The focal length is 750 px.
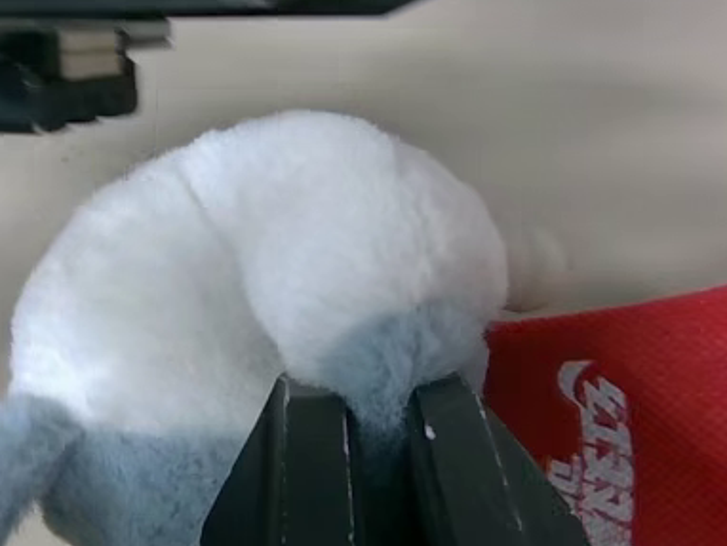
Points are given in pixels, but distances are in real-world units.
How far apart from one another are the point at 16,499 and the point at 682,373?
0.335 feet

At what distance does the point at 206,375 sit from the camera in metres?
0.094

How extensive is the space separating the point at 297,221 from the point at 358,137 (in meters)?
0.015

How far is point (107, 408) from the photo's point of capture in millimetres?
95

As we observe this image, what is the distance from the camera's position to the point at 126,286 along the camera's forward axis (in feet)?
0.328

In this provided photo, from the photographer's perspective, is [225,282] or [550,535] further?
[225,282]

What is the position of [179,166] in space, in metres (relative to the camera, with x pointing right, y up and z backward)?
(-0.027, 0.015, -0.108)

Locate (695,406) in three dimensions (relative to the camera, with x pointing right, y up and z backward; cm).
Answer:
(5.1, -2.1, -12.3)

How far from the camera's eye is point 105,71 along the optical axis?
128mm

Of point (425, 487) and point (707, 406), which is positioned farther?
point (707, 406)

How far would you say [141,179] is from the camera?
0.356ft

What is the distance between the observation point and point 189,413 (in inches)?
3.68

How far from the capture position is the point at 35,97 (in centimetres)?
11.5

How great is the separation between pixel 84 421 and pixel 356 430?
0.040 metres

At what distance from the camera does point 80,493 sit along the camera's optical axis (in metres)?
0.095

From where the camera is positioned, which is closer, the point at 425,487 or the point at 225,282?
the point at 425,487

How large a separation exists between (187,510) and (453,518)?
0.040m

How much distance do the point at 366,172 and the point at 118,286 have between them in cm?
3.7

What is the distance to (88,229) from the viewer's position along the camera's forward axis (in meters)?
0.106

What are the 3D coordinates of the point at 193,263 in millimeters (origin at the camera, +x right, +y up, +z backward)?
(-23, 1, -100)

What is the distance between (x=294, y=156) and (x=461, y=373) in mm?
35
